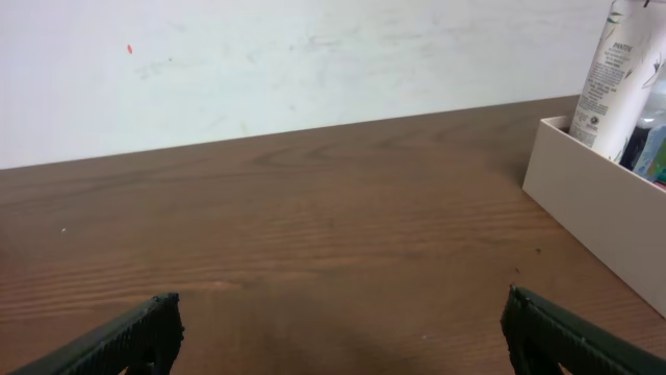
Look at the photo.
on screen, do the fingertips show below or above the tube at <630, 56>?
Below.
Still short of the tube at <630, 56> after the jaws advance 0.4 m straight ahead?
Nope.
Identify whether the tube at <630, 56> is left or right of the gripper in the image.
Right.
